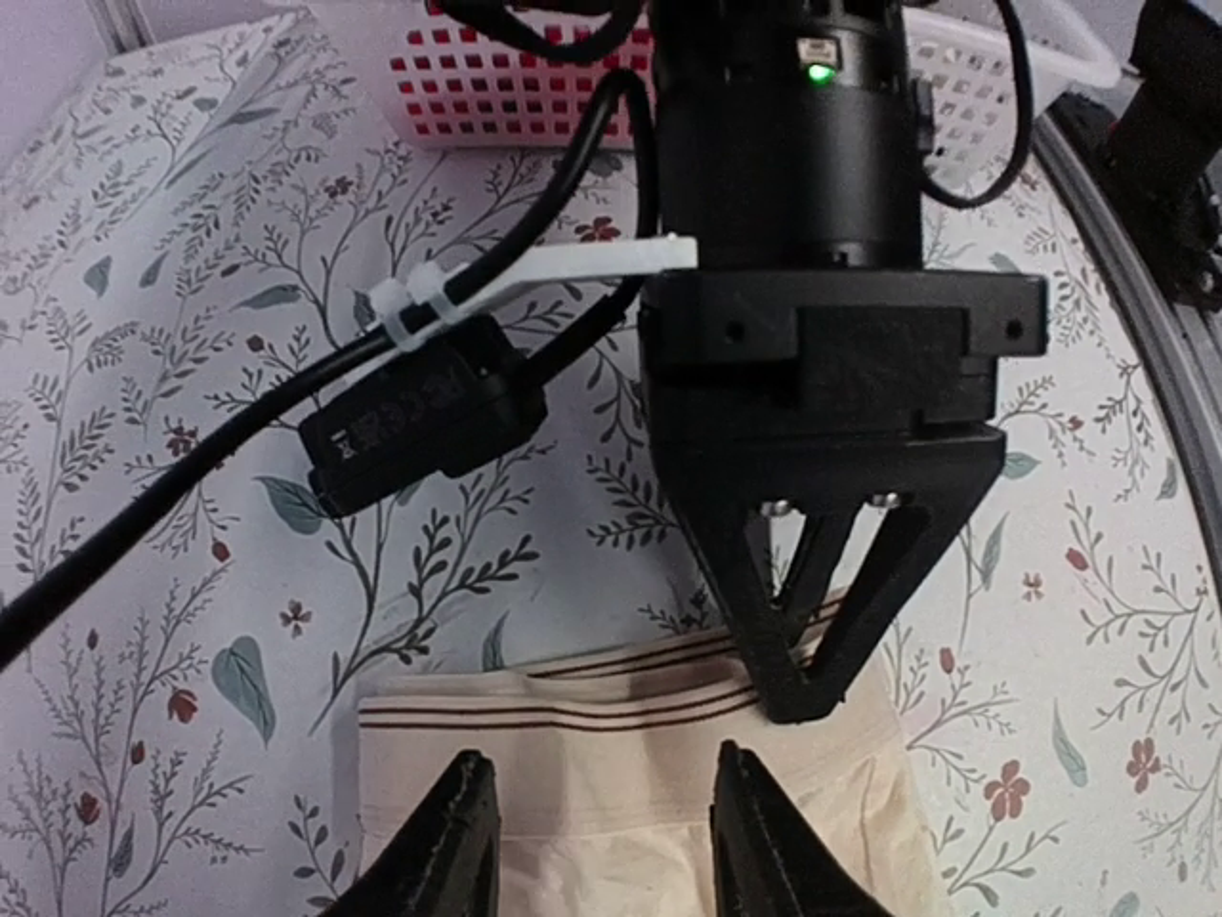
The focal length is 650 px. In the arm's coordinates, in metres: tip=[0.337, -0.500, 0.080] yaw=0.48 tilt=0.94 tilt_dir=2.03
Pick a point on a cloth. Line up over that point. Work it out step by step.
Cloth: pixel (600, 744)
Going straight down, the gripper lands at: (602, 777)
Gap right in the picture ≈ -0.001 m
Gap up in the picture ≈ 0.009 m
Picture right, in the arm's axes = (cos(yaw), sin(yaw)) = (cos(0.48), sin(0.48)) = (0.887, 0.462)
Picture up, in the arm's axes = (-sin(yaw), cos(yaw)) = (-0.462, 0.887)
Move = gap right × picture right + gap up × picture up = -0.001 × (0.887, 0.462) + 0.009 × (-0.462, 0.887) = (-0.005, 0.008) m
New position = tip + move = (0.337, -0.500) + (-0.005, 0.008) = (0.332, -0.492) m
Length of the move = √((-0.005)² + 0.008²) = 0.009 m
Lined up before the move (within 0.02 m)? 0.009 < 0.02, so yes
